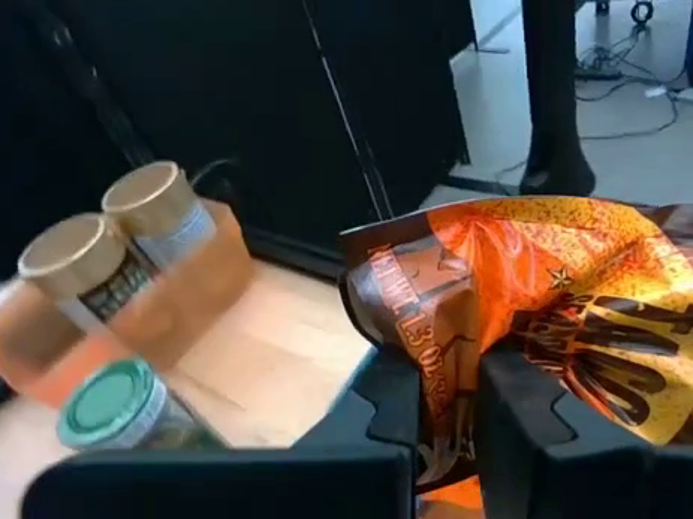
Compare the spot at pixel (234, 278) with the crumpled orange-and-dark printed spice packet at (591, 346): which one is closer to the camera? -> crumpled orange-and-dark printed spice packet at (591, 346)
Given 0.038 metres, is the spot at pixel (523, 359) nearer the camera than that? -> no
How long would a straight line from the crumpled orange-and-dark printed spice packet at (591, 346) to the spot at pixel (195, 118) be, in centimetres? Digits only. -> 116.4
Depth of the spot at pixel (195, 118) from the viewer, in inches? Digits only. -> 44.8
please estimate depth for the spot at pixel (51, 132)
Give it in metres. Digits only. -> 1.054
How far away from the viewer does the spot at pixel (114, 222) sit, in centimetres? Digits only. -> 35.5
